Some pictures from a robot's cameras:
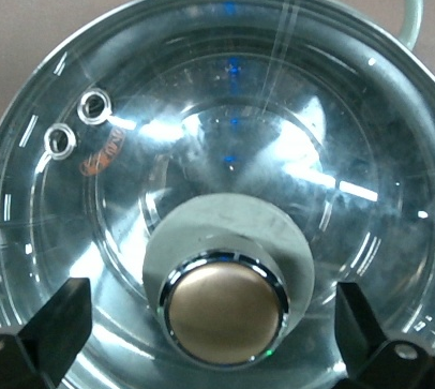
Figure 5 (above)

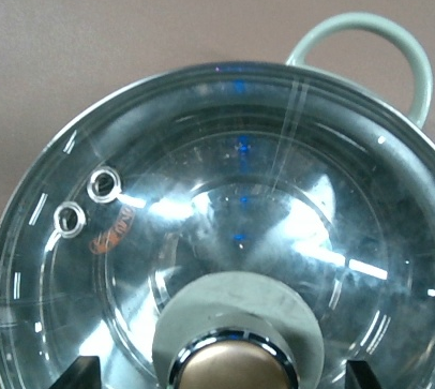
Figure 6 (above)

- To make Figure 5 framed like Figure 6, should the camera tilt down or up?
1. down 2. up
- 2
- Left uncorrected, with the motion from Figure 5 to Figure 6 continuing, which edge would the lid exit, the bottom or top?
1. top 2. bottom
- 2
